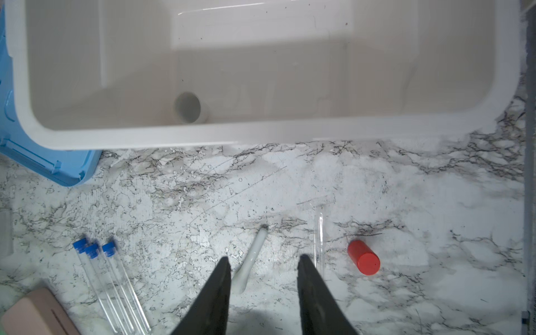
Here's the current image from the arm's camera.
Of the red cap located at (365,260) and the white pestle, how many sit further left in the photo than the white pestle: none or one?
none
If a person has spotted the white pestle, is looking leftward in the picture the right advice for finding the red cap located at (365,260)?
no
